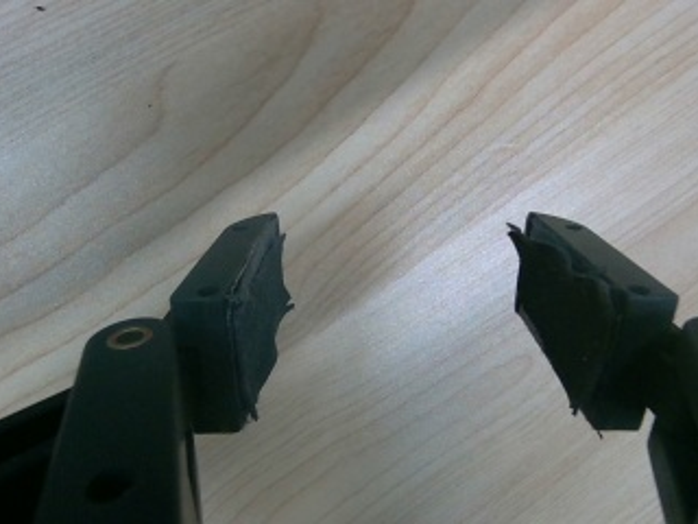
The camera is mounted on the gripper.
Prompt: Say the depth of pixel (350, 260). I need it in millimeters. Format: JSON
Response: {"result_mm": 142}

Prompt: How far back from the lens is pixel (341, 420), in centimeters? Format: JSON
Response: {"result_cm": 14.5}

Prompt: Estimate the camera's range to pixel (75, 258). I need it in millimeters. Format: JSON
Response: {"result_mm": 131}

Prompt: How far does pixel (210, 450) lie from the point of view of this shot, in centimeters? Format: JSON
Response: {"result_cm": 13.9}

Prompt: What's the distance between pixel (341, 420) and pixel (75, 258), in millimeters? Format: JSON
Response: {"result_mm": 88}

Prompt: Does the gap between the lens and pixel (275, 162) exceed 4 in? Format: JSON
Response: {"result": true}

